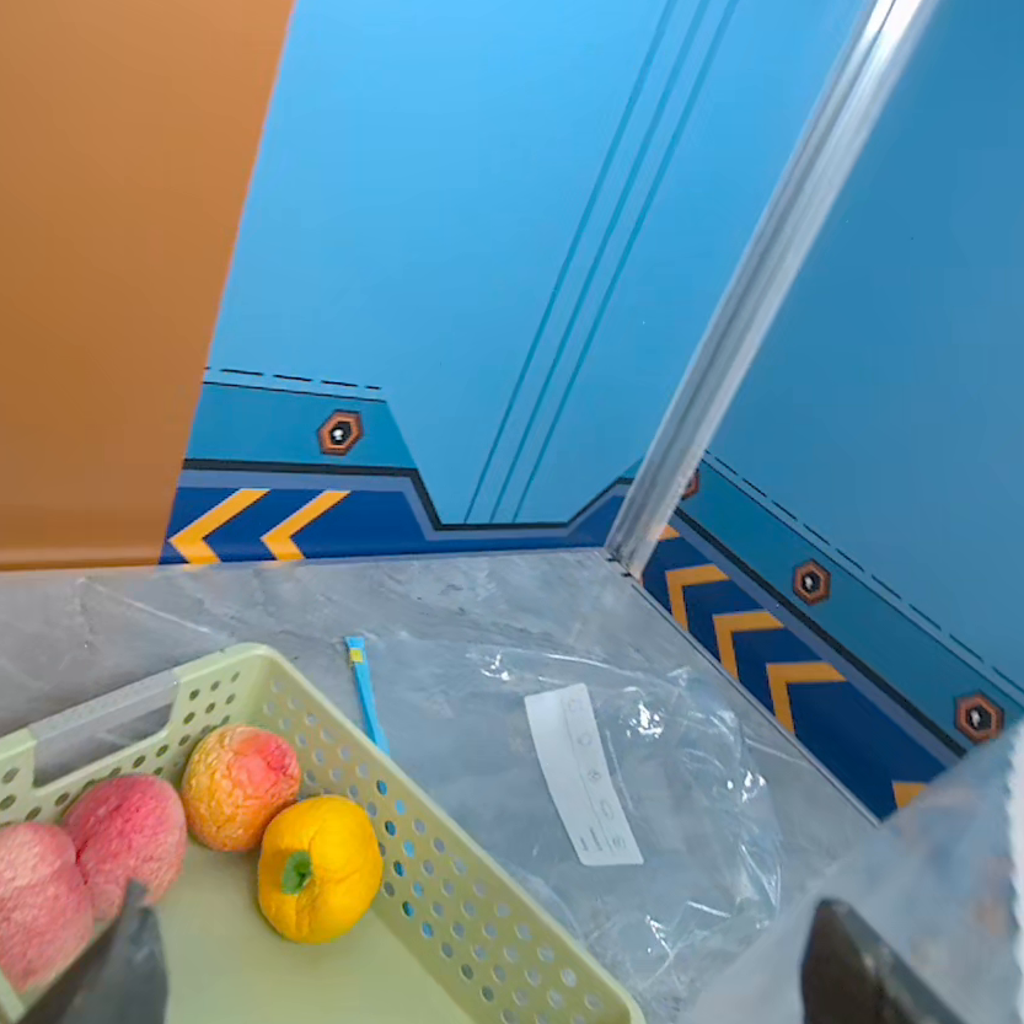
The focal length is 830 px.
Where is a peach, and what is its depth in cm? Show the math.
Location: (242, 777)
Endpoints: (195, 751), (272, 815)
Span in the image = √((272 − 195)² + (815 − 751)²) = 100 px
Physical span ≈ 5.3 cm
Distance from the camera = focal length × physical span ÷ span in the image = 830 × 5.3 ÷ 100 = 44.0 cm
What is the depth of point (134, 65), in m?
0.500
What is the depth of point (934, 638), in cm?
81.0
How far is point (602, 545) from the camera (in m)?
1.080
